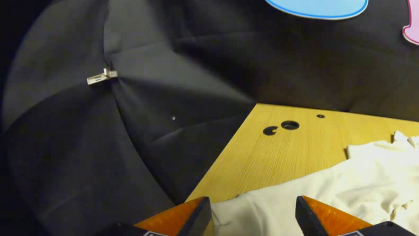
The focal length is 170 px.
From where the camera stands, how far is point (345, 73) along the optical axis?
355mm

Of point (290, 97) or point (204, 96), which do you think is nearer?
point (290, 97)

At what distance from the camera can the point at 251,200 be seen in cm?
22.9

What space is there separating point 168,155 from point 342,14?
0.720m

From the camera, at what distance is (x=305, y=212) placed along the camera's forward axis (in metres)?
0.093

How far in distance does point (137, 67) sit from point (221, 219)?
0.515 metres

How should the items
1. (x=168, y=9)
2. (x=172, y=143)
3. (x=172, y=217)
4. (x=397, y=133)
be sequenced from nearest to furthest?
(x=172, y=217)
(x=397, y=133)
(x=168, y=9)
(x=172, y=143)

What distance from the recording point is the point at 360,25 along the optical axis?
0.763ft

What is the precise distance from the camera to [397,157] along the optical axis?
0.199 metres

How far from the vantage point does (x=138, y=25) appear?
44.5cm

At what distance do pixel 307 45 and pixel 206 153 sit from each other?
52.3 centimetres

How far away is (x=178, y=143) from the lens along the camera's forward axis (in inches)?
23.52

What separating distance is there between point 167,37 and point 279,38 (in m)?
0.345

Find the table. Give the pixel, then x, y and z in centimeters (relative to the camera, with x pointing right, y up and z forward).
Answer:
(275,152), at (14.3, -8.8, 34.4)

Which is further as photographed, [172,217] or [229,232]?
[229,232]

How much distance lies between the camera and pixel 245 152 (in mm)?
367

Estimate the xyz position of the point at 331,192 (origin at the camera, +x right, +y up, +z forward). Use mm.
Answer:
(192, -139, 199)

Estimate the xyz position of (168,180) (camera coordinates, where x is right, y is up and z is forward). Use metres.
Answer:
(-0.163, -0.258, 0.582)
